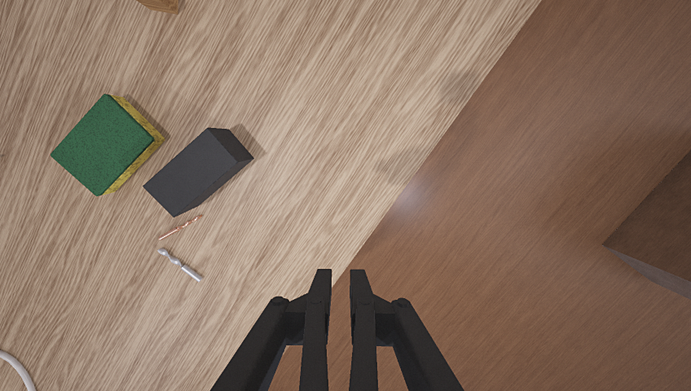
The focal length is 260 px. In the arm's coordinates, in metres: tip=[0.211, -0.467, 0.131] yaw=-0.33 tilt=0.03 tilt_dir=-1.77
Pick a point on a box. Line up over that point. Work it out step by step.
Box: pixel (198, 171)
Going straight down, the gripper lands at: (341, 197)
Error right in the picture ≈ -0.152 m
Error up in the picture ≈ 0.037 m
Picture right, in the arm's axes = (cos(yaw), sin(yaw)) = (cos(-0.33), sin(-0.33)) = (0.946, -0.324)
Picture up, in the arm's axes = (-sin(yaw), cos(yaw)) = (0.324, 0.946)
Move = error right × picture right + error up × picture up = -0.152 × (0.946, -0.324) + 0.037 × (0.324, 0.946) = (-0.132, 0.084) m
Target = tip + move = (0.211, -0.467) + (-0.132, 0.084) = (0.079, -0.383) m
Length of the move = √((-0.132)² + 0.084²) = 0.156 m
Lined up before the move (within 0.02 m)? 0.156 ≥ 0.02, so no
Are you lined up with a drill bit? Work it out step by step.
Drill bit: pixel (178, 228)
Going straight down, the gripper lands at: (341, 197)
Error right in the picture ≈ -0.212 m
Error up in the picture ≈ -0.045 m
Picture right, in the arm's axes = (cos(yaw), sin(yaw)) = (cos(-0.33), sin(-0.33)) = (0.946, -0.324)
Picture up, in the arm's axes = (-sin(yaw), cos(yaw)) = (0.324, 0.946)
Move = error right × picture right + error up × picture up = -0.212 × (0.946, -0.324) + (-0.045) × (0.324, 0.946) = (-0.215, 0.026) m
Target = tip + move = (0.211, -0.467) + (-0.215, 0.026) = (-0.004, -0.441) m
Length of the move = √((-0.215)² + 0.026²) = 0.217 m
Lined up (within 0.02 m)? 0.217 ≥ 0.02, so no
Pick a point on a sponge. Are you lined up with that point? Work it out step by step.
Sponge: pixel (107, 145)
Going straight down, the gripper lands at: (341, 197)
Error right in the picture ≈ -0.265 m
Error up in the picture ≈ 0.061 m
Picture right, in the arm's axes = (cos(yaw), sin(yaw)) = (cos(-0.33), sin(-0.33)) = (0.946, -0.324)
Picture up, in the arm's axes = (-sin(yaw), cos(yaw)) = (0.324, 0.946)
Move = error right × picture right + error up × picture up = -0.265 × (0.946, -0.324) + 0.061 × (0.324, 0.946) = (-0.231, 0.144) m
Target = tip + move = (0.211, -0.467) + (-0.231, 0.144) = (-0.020, -0.323) m
Length of the move = √((-0.231)² + 0.144²) = 0.272 m
Lined up (within 0.02 m)? 0.272 ≥ 0.02, so no
